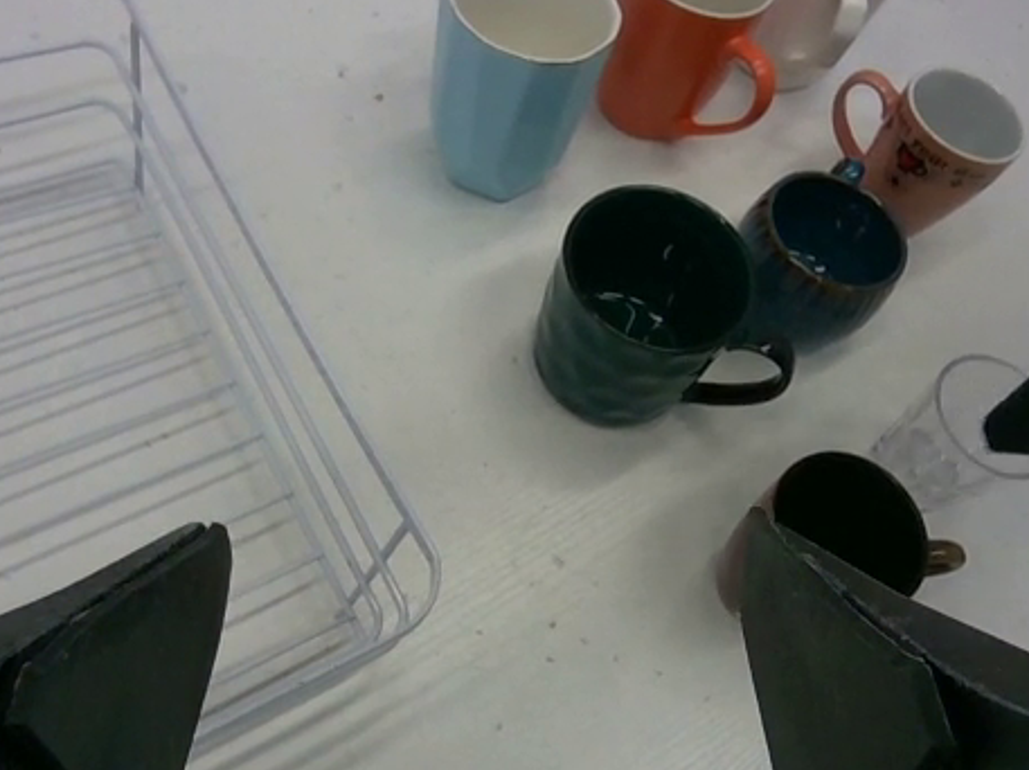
From the camera's view, to reach the dark cup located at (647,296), which way must the dish rack located at (55,363) travel horizontally? Return JSON.
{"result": "right"}
Is the dark cup narrower than 5 cm or not? Return JSON.
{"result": false}
